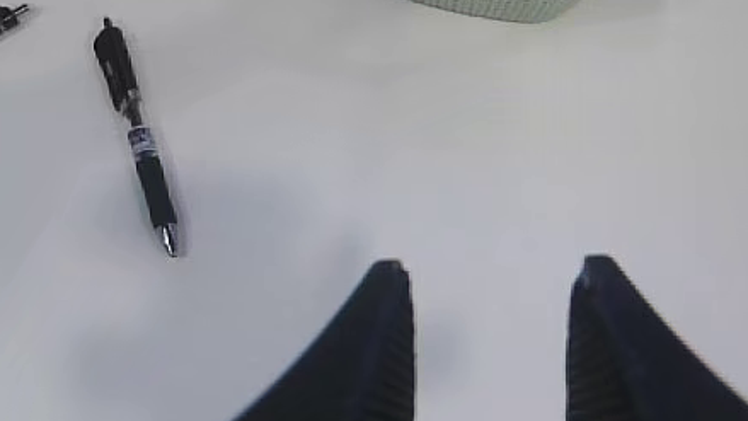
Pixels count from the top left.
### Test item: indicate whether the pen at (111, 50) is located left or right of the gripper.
Left

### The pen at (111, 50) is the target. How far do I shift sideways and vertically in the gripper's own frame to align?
19.7 cm left and 8.7 cm down

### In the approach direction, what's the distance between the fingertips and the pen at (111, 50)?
Roughly 33.3 cm

